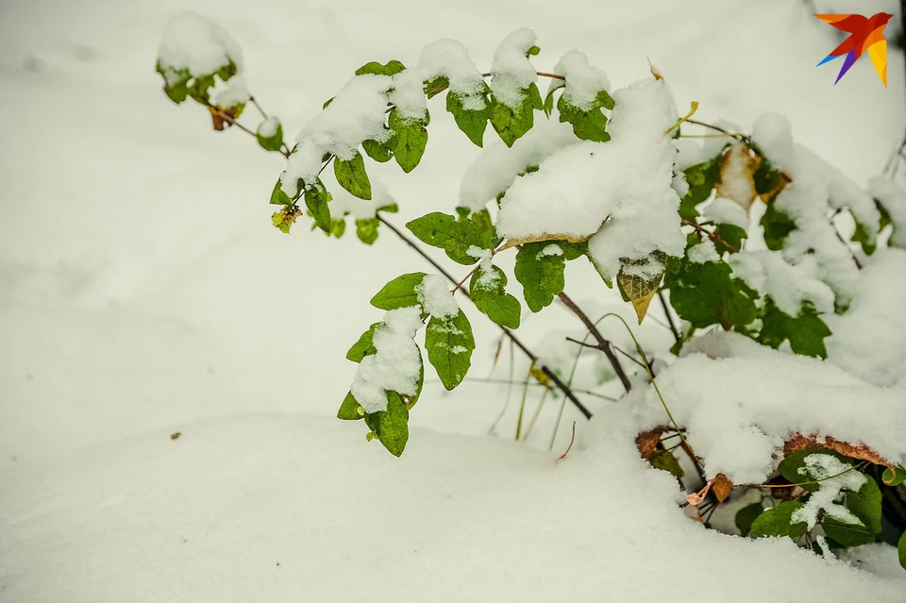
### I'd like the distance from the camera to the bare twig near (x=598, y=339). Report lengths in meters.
0.364 meters

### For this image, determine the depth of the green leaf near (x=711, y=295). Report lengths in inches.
13.4 inches

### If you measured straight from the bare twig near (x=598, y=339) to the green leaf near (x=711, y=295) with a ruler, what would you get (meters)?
0.064 meters

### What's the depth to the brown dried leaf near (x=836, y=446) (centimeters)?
29.7 centimeters

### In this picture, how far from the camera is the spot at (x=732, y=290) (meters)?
0.342 meters

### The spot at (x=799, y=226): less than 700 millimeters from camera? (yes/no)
Yes

